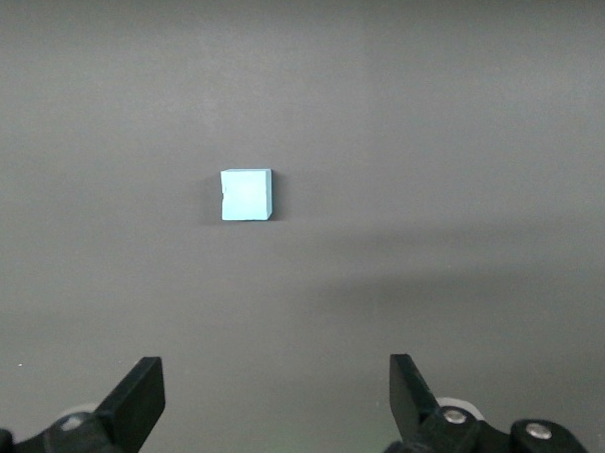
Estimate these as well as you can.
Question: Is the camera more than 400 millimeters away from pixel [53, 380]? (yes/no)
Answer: yes

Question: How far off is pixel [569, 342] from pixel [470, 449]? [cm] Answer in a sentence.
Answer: The straight-line distance between pixel [470, 449] and pixel [569, 342] is 62.3 centimeters.

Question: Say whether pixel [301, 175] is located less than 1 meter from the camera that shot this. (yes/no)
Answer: yes

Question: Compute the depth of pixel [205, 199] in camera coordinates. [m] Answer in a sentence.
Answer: From where the picture was taken, pixel [205, 199] is about 0.552 meters away.

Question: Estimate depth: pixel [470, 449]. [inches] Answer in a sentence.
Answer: Pixel [470, 449] appears at a camera distance of 3.7 inches.

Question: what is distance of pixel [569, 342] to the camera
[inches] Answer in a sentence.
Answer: The depth of pixel [569, 342] is 23.0 inches.

